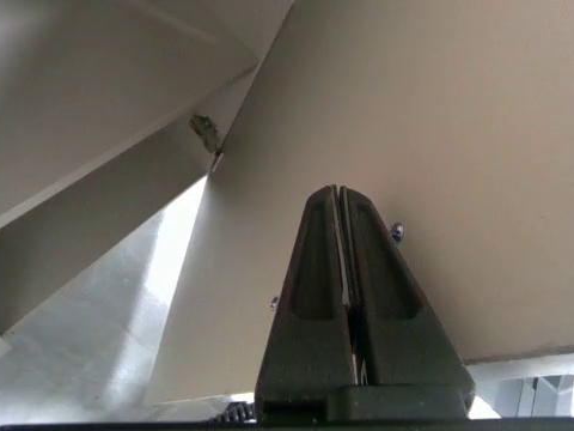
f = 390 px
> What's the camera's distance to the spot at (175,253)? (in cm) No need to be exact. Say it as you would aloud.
seventy-six centimetres
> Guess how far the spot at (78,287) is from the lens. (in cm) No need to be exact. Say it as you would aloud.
sixty-five centimetres
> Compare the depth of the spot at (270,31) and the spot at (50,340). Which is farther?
the spot at (50,340)
